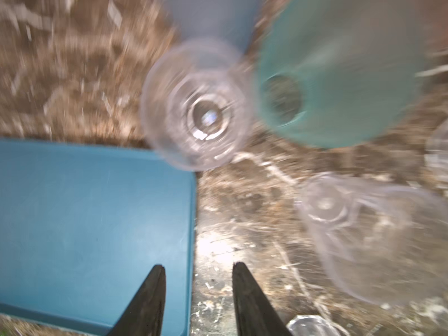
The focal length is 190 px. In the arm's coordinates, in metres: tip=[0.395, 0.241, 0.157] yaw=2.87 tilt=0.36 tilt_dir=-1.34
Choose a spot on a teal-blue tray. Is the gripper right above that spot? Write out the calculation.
Teal-blue tray: pixel (67, 217)
Where the gripper would land: (218, 191)
Gap right in the picture ≈ -0.211 m
Gap up in the picture ≈ -0.043 m
Picture right, in the arm's axes = (cos(yaw), sin(yaw)) = (cos(2.87), sin(2.87)) = (-0.963, 0.268)
Picture up, in the arm's axes = (-sin(yaw), cos(yaw)) = (-0.268, -0.963)
Move = gap right × picture right + gap up × picture up = -0.211 × (-0.963, 0.268) + (-0.043) × (-0.268, -0.963) = (0.215, -0.015) m
Target = tip + move = (0.395, 0.241) + (0.215, -0.015) = (0.610, 0.226) m
Distance to move = √(0.215² + (-0.015)²) = 0.216 m
Lined up (within 0.02 m)? 0.216 ≥ 0.02, so no
